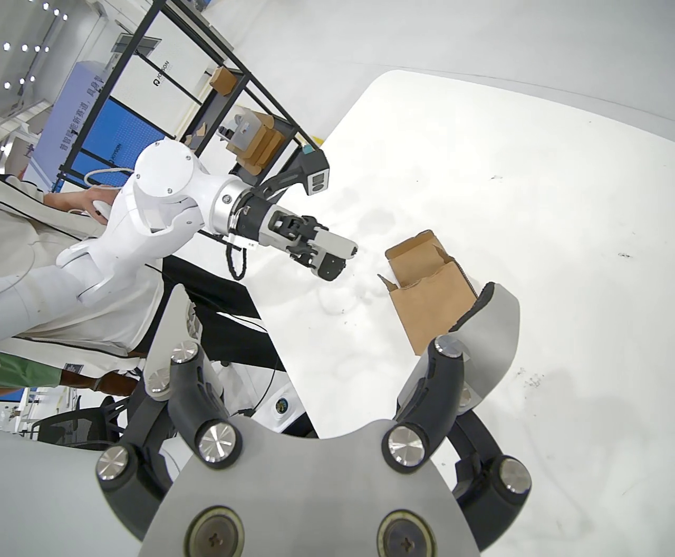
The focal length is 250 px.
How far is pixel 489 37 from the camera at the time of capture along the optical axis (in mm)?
1239

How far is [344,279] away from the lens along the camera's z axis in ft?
1.515

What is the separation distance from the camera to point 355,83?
1789mm

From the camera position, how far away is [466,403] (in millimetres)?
80

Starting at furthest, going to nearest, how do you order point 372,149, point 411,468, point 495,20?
point 495,20 > point 372,149 > point 411,468

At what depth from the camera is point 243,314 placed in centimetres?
103.5

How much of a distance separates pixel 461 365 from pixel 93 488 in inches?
16.37

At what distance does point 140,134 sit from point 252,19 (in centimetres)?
247.5

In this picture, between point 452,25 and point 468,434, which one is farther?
point 452,25

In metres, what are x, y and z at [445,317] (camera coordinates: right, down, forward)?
(0.132, 0.054, 0.267)

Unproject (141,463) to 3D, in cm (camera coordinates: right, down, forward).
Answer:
(-5.0, 5.5, 6.8)

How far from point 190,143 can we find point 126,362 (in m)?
1.068

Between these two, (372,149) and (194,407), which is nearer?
(194,407)

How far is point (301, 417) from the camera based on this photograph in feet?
2.575

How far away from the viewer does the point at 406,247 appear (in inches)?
15.48

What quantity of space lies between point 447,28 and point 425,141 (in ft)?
5.552

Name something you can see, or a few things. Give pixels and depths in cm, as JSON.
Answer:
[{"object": "carton", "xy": [427, 305], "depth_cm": 28.3}]

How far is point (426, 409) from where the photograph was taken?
66 mm
